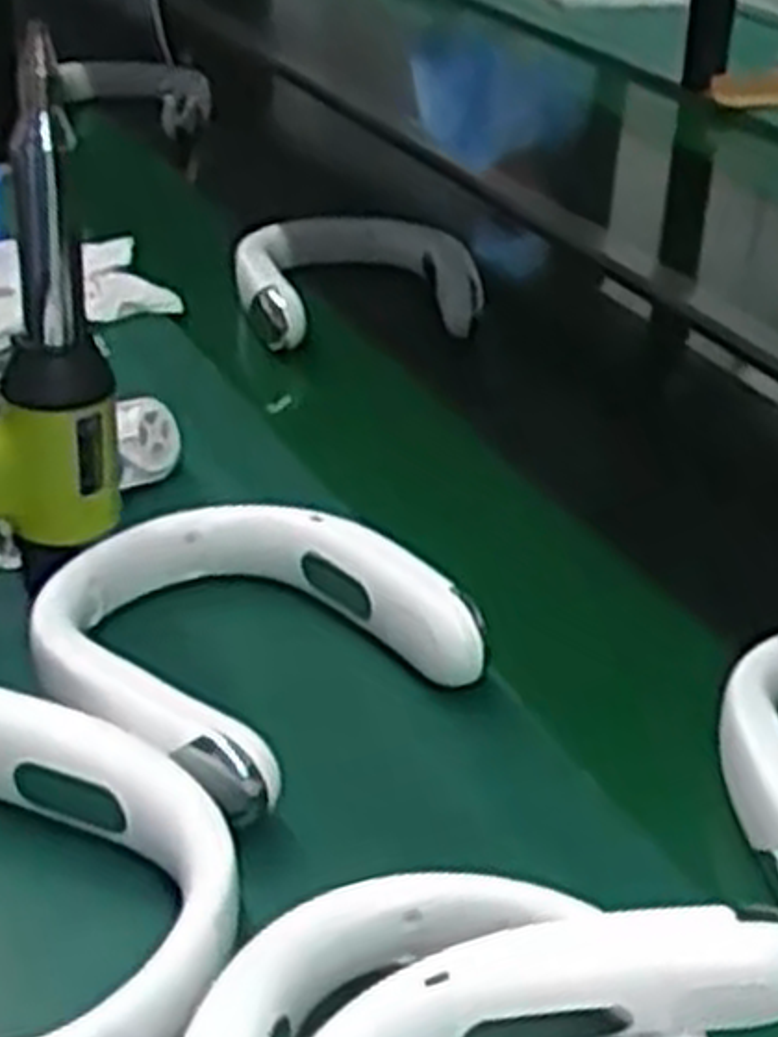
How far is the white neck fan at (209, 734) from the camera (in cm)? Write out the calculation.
Edge pixels: (30, 612), (484, 669)
Physical size ≈ 23.4 cm
Size in the image = √((484 - 30)² + (669 - 612)²) = 458 px
Focal length ≈ 1450 px
Distance from the camera = focal length · physical size / size in the image = 1450 · 23.4 / 458 = 74.1 cm
